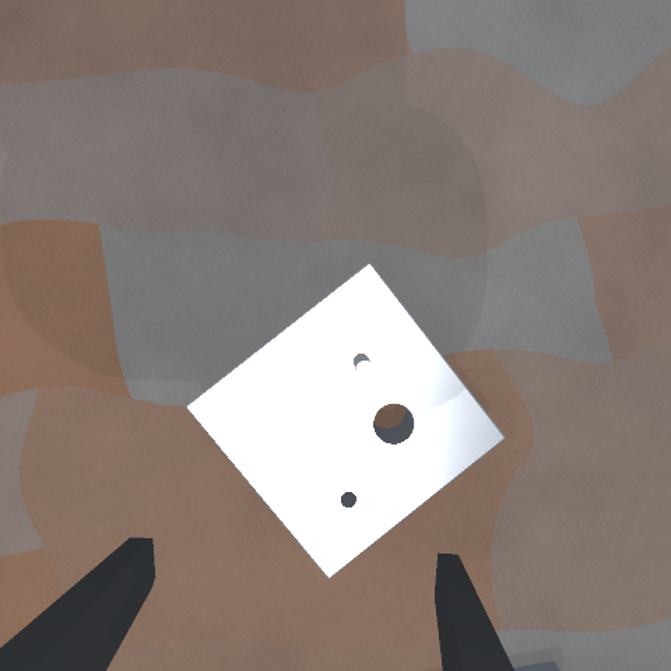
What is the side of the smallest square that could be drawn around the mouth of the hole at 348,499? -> 0.5 centimeters
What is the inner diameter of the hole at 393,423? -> 1.1 centimeters
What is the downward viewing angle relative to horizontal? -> 87 deg
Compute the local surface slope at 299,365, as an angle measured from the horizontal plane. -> 0 deg
